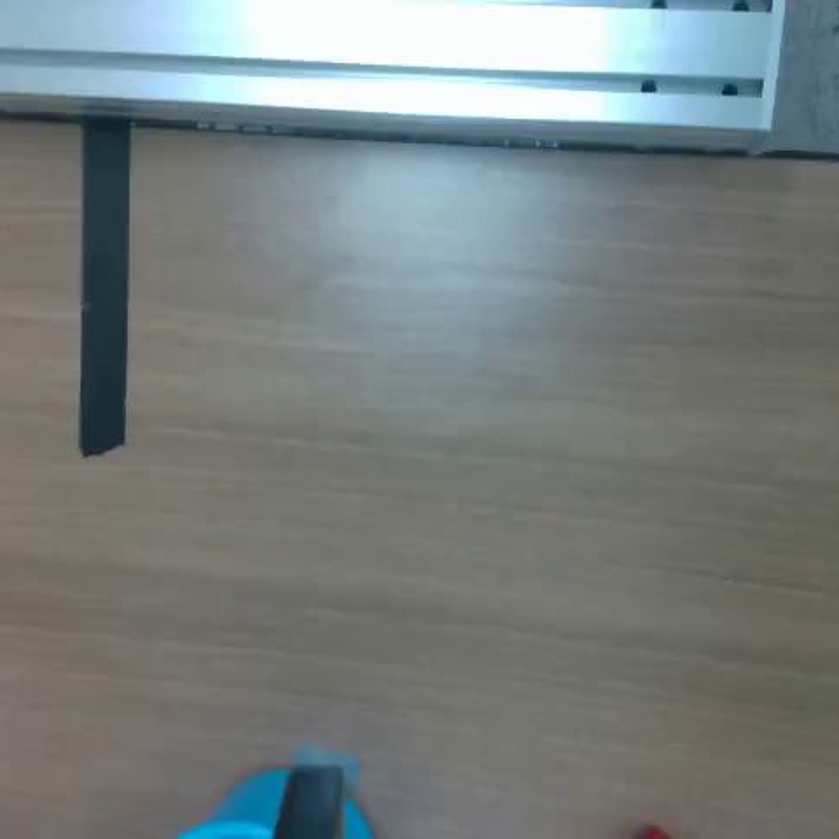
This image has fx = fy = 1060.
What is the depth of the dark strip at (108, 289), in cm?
53.0
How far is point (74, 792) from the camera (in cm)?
54.9
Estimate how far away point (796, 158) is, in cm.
45.3
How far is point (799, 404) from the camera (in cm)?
46.4
